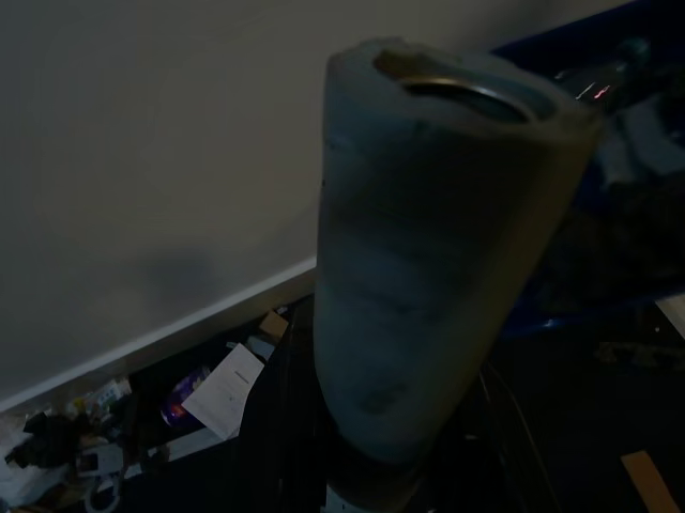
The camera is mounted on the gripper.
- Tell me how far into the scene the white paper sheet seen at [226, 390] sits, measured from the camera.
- roughly 62.7 cm
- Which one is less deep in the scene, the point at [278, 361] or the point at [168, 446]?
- the point at [278, 361]
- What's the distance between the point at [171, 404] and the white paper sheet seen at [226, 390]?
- roughly 8.3 cm
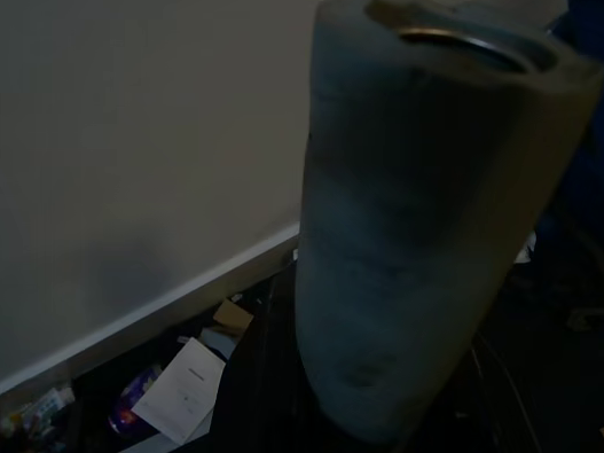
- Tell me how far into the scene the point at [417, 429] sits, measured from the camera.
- roughly 7.1 cm
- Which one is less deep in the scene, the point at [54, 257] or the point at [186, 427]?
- the point at [54, 257]
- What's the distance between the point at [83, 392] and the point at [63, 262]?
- roughly 26.4 cm
